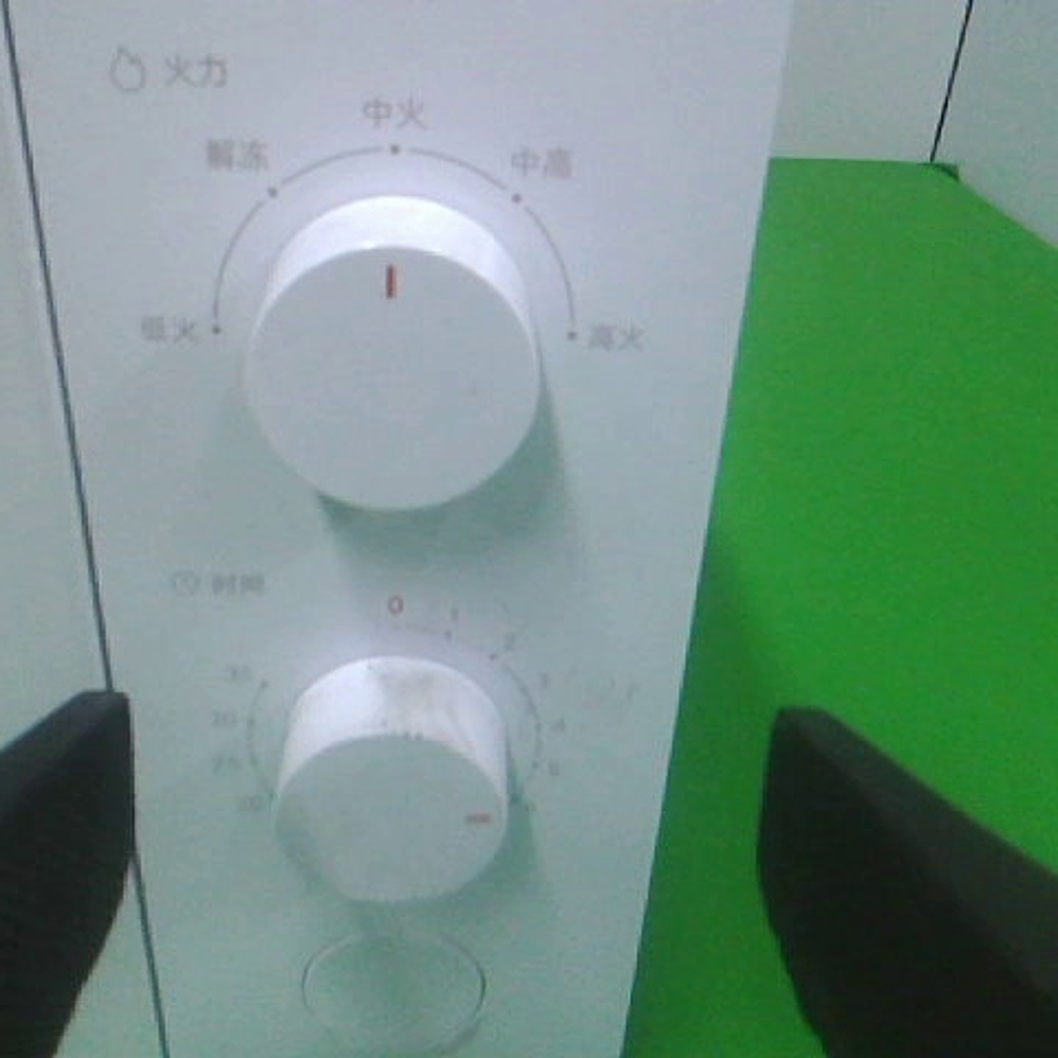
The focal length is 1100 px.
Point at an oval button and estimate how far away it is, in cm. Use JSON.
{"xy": [393, 999], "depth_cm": 21.7}
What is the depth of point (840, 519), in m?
0.445
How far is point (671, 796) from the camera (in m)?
0.316
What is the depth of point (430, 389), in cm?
13.8
